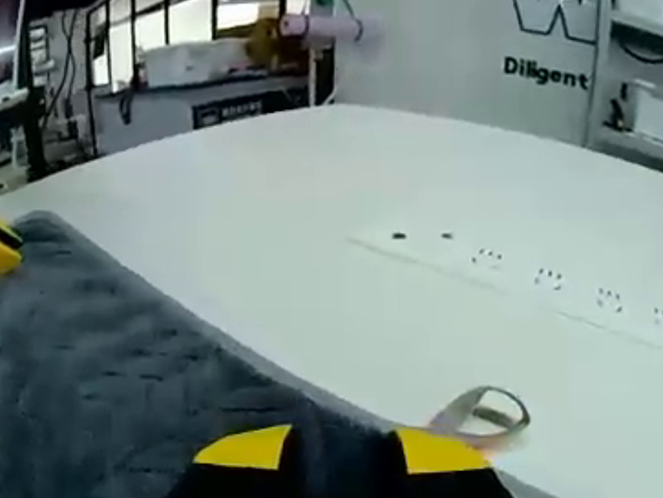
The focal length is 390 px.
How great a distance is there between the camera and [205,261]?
22.6cm

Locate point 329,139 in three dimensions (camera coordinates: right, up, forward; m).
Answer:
(-0.002, 0.154, 0.530)

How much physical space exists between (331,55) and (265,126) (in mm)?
2127

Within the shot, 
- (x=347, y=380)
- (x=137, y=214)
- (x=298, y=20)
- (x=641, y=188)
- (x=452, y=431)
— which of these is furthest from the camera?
(x=298, y=20)

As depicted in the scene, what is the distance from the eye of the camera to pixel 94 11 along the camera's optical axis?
4722 millimetres

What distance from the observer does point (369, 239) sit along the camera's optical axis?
0.253 meters

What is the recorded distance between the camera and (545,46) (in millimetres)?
1814

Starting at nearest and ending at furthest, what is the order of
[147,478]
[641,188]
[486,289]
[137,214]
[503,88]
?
[147,478]
[486,289]
[137,214]
[641,188]
[503,88]

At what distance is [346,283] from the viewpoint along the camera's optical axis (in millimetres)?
206

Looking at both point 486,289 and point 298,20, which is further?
point 298,20

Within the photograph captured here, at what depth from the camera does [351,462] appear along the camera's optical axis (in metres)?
0.100

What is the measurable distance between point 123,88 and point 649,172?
2.678m

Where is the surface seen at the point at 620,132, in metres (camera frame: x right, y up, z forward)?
(1.290, 0.532, 1.324)

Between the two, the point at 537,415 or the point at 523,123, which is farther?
the point at 523,123

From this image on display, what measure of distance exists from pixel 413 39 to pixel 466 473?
2.568m

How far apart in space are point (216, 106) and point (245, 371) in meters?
2.142

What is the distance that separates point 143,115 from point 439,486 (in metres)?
2.517

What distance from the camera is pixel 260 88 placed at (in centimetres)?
220.8

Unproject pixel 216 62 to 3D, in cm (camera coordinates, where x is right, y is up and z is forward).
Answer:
(-68.7, 111.7, 205.4)

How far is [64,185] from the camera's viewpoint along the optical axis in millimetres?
389

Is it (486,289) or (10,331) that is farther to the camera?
(486,289)

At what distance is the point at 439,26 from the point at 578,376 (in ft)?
8.168

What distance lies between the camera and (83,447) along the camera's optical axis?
0.314 feet
